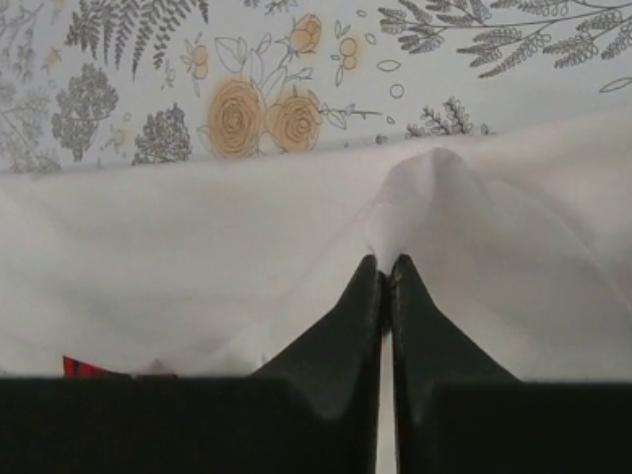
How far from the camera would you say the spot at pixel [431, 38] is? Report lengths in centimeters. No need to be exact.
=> roughly 23 centimeters
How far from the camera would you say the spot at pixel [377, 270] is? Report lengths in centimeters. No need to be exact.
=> roughly 13 centimeters
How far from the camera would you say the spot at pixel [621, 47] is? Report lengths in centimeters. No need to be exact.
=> roughly 19 centimeters
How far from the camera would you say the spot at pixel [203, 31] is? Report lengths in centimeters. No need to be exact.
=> roughly 32 centimeters
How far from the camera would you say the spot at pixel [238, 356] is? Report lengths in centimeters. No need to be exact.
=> roughly 30 centimeters
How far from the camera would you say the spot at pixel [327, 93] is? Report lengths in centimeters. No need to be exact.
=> roughly 27 centimeters
